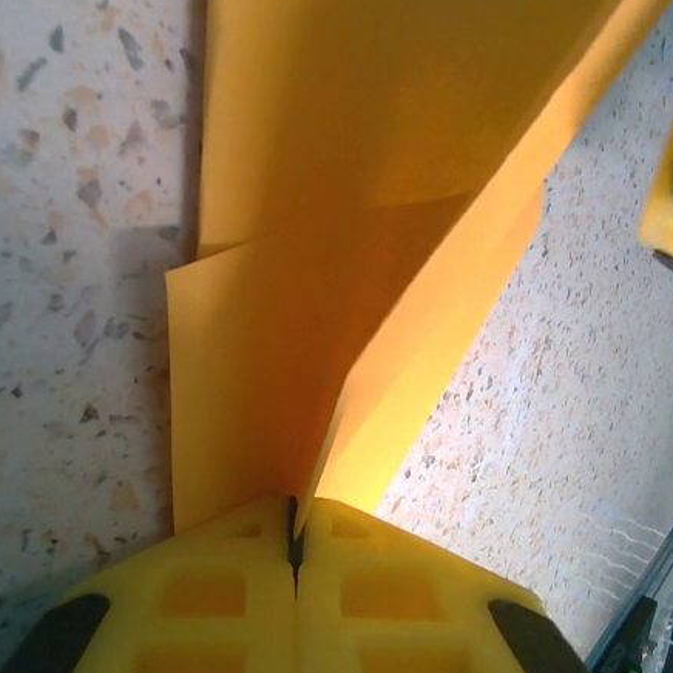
My fingers need to get to the paper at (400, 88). Left or right, up or down, forward or back, by how much each (millimeters)?
Answer: right by 14, up by 62, forward by 21
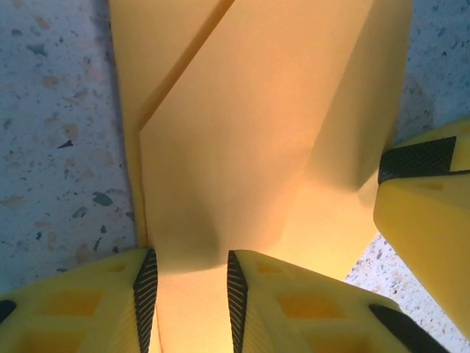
My fingers need to get to the paper at (260, 37). Left or right, up or down, forward or back, by how much each (millimeters)?
Answer: right by 17, up by 56, forward by 22
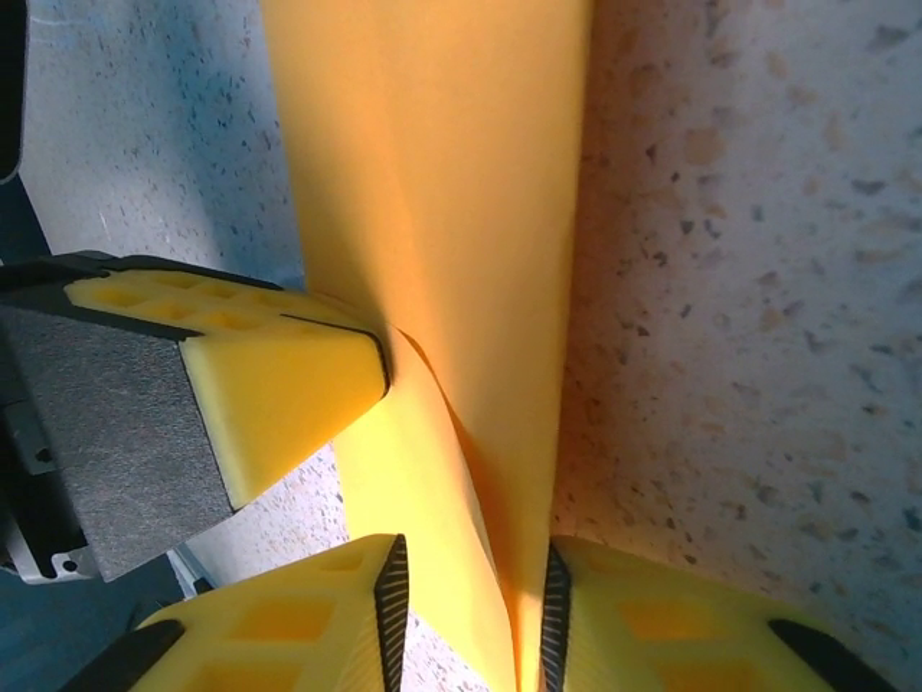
My fingers need to get to the paper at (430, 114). Left or right, up or down, forward or back, by how much each (millimeters)?
Answer: left by 7, up by 66, forward by 28
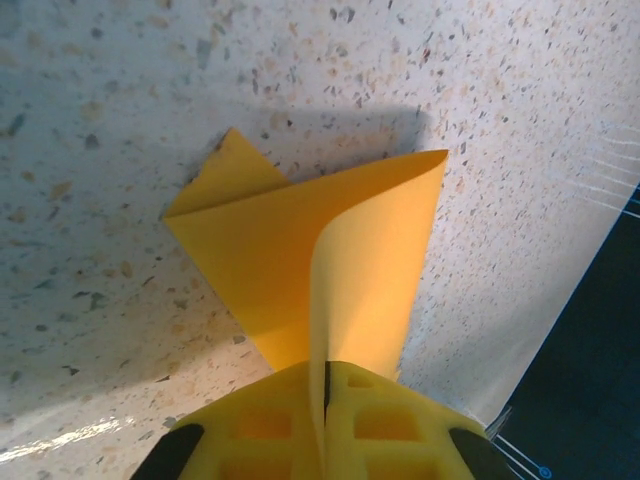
My fingers need to get to the paper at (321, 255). Left or right, up or down, forward or back, by how much each (millimeters)?
Answer: left by 1, up by 28, forward by 13
